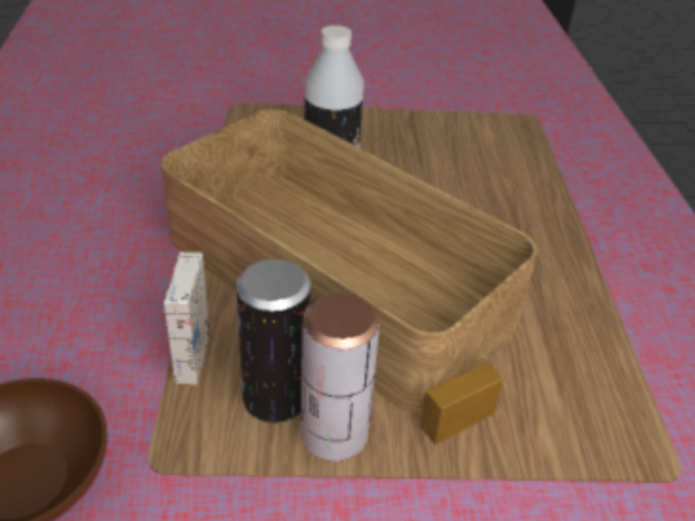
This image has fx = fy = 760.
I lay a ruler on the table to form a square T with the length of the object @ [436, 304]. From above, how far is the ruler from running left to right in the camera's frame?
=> 50 deg
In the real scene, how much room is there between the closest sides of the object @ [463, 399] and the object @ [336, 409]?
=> 0.04 m
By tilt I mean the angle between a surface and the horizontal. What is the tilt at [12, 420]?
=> 41 deg
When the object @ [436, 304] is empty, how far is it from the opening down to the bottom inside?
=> 0.09 m
